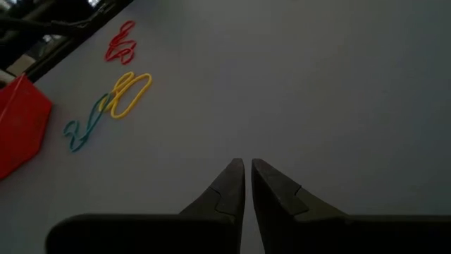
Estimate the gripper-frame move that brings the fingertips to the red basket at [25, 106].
30.7 cm left, then 3.0 cm down, then 22.7 cm forward.

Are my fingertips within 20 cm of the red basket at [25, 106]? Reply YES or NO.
NO.

